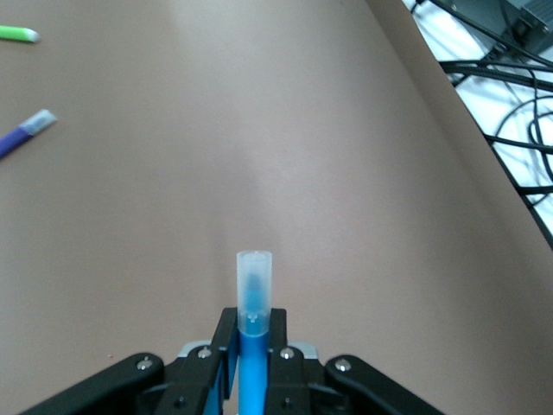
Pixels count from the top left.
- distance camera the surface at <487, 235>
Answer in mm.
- I'd estimate 327 mm.
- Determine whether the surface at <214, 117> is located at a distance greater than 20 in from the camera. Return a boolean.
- False
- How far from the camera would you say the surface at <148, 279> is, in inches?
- Maybe 13.4 in.
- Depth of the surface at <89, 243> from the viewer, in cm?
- That's 35.9 cm.
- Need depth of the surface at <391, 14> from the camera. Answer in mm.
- Maybe 434 mm.
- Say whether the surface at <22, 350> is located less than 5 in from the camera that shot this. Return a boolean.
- False
